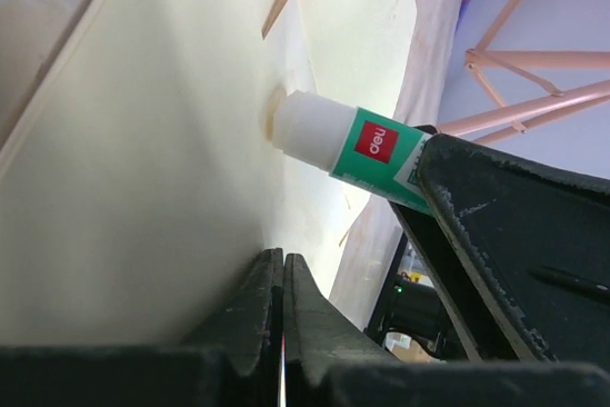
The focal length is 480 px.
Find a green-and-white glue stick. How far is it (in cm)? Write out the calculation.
Location: (359, 145)
Endpoints: (345, 180), (371, 112)
Span in the image = sqrt((371 - 345)^2 + (180 - 112)^2) = 73 px
Physical span: about 1.8 cm
Distance = focal length * physical span / span in the image = 480 * 1.8 / 73 = 11.8 cm
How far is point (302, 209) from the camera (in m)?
0.175
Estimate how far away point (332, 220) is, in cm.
22.4
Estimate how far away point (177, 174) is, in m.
0.093
